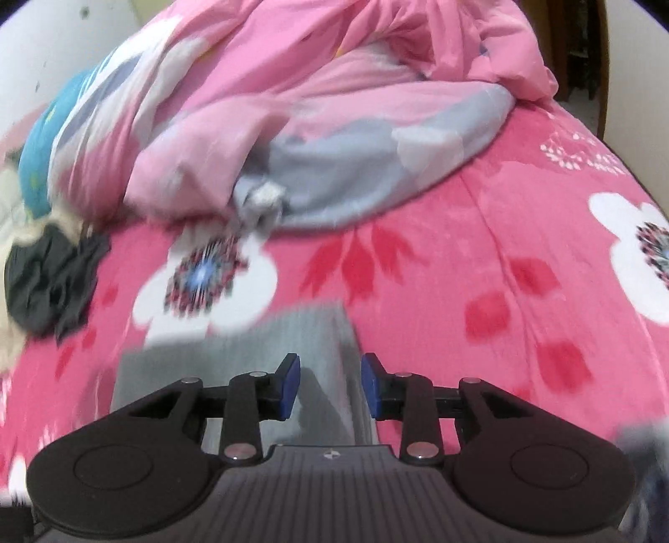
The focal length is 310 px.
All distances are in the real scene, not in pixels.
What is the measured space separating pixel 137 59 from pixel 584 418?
724 mm

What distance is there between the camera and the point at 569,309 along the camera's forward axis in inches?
8.30

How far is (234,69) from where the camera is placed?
1.276ft

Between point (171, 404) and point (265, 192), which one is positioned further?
point (265, 192)

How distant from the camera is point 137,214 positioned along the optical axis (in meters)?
0.59

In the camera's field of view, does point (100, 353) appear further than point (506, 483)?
Yes

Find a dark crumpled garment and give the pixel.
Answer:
(50,284)

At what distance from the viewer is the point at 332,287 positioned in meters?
0.30

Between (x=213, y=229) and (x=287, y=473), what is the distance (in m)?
0.43

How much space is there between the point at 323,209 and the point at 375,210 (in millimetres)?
59

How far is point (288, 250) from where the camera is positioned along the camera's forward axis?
0.35 meters

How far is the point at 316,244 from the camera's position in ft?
1.13

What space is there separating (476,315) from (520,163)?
0.849ft

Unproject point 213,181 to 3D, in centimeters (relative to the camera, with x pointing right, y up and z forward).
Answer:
(-14.2, 12.7, 32.5)

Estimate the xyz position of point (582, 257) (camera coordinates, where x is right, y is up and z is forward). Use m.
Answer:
(0.241, 0.033, 0.233)

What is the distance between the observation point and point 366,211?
0.34 metres

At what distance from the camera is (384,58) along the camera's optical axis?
1.470ft

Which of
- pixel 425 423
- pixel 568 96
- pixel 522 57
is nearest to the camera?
pixel 425 423
